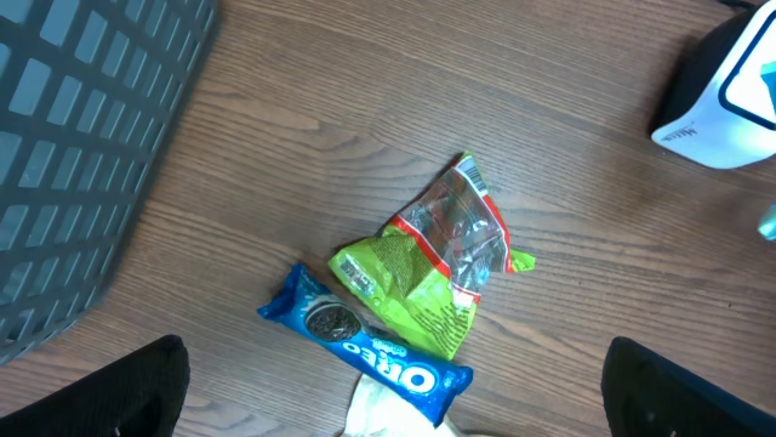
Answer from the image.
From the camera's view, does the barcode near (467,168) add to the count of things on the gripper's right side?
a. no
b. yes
b.
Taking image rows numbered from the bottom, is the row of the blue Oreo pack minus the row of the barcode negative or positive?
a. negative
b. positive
a.
